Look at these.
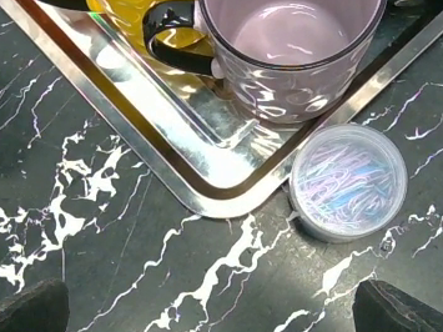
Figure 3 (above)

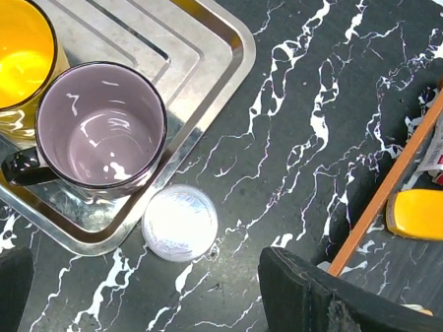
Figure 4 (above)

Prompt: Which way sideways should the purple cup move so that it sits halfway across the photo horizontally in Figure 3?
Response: left

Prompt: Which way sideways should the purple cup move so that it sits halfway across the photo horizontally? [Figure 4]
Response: right

